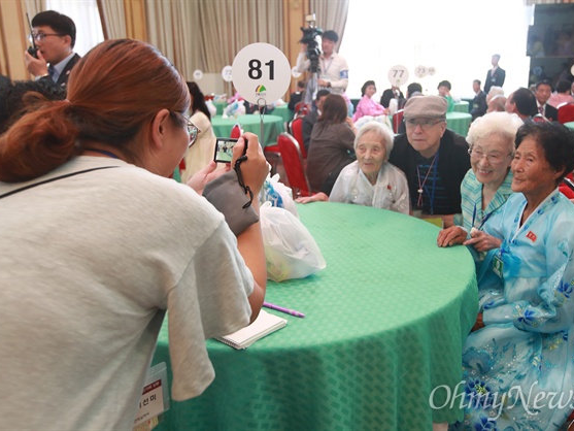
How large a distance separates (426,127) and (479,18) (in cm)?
901

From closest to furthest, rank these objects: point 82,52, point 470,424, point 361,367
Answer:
point 361,367 < point 470,424 < point 82,52

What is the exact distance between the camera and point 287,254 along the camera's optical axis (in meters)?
1.55

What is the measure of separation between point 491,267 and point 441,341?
0.67 metres

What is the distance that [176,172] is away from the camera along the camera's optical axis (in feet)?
14.0

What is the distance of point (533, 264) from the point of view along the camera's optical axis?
66.9 inches

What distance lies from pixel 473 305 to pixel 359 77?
10.2 metres

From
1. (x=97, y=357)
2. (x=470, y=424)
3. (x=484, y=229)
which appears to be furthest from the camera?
(x=484, y=229)

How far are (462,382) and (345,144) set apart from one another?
2655 millimetres

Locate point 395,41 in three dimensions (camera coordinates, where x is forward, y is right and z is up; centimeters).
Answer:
(1087, 224, 360)

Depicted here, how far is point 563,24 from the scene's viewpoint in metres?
9.72

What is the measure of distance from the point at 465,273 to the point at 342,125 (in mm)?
2667

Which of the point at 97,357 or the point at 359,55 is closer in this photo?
the point at 97,357

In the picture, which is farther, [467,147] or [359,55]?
[359,55]

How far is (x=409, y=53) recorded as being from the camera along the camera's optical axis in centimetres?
1082

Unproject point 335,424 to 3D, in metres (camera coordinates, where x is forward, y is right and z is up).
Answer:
(1.21, 0.11, -0.48)

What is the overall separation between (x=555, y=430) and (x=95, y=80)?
1488 mm

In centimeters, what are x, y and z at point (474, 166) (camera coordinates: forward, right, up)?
(224, 80, 21)

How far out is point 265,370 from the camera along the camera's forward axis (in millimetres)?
1195

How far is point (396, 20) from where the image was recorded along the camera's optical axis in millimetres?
10757

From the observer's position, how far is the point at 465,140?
8.76ft

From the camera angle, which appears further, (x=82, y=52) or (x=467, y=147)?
(x=82, y=52)

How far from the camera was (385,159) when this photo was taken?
8.73ft
